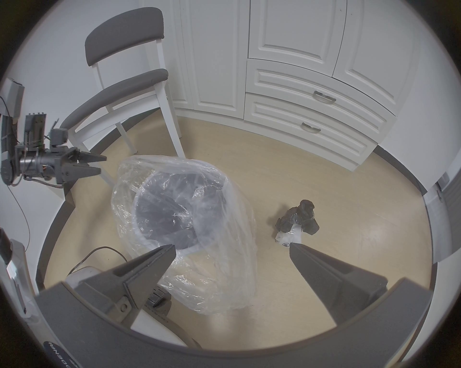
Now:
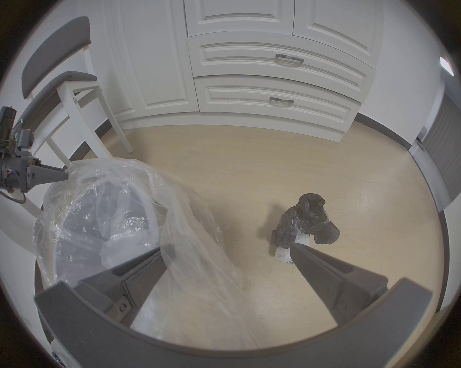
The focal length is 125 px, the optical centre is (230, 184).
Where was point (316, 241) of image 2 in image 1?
[303, 230]
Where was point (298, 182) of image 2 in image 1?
[306, 194]
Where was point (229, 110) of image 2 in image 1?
[268, 124]
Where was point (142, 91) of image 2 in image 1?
[199, 89]
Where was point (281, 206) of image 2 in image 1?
[288, 206]
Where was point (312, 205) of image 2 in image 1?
[306, 207]
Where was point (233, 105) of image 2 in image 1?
[272, 121]
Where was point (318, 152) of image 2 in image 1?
[330, 176]
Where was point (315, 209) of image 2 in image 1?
[307, 209]
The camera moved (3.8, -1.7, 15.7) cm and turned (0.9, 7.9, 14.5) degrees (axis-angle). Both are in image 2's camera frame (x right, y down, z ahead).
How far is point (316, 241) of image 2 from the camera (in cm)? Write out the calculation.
Same point in image 1: (303, 230)
Lens distortion: too large to triangulate
Depth ≈ 19.2 cm
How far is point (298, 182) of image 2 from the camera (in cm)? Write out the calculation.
Same point in image 1: (306, 194)
Lens distortion: too large to triangulate
Depth ≈ 41.3 cm
